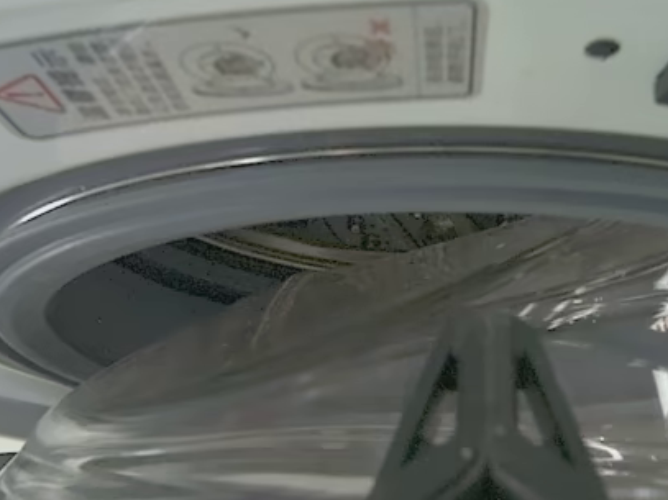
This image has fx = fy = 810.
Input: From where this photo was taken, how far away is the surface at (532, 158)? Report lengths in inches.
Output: 6.4
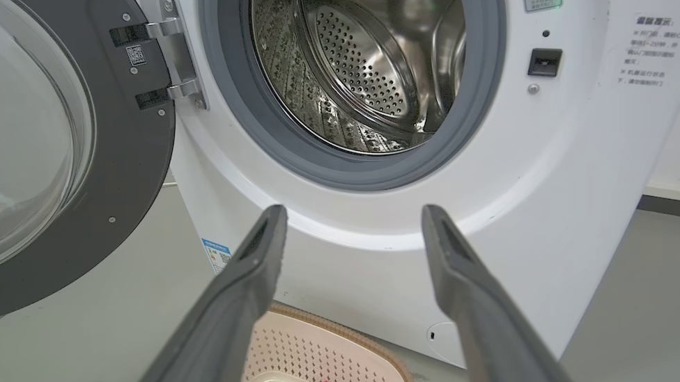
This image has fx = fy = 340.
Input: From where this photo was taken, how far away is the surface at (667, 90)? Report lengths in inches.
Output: 9.5
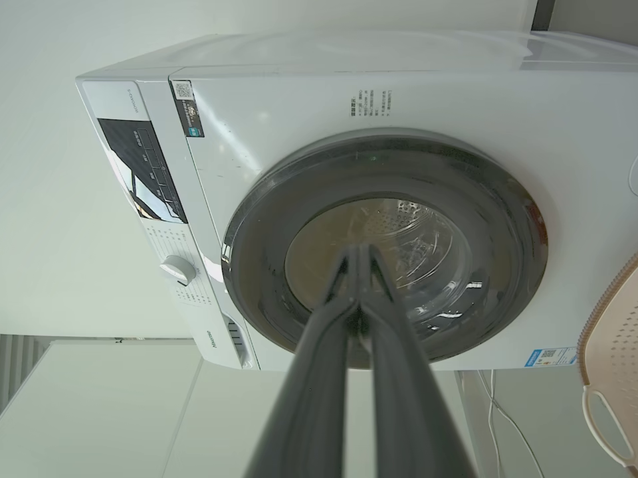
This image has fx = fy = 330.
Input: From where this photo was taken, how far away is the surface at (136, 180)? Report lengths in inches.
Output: 19.3
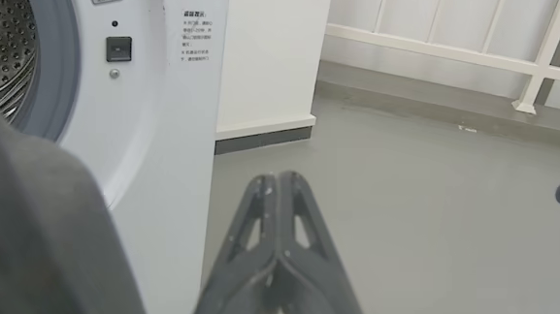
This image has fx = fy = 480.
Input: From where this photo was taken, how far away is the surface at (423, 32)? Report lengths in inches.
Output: 65.7
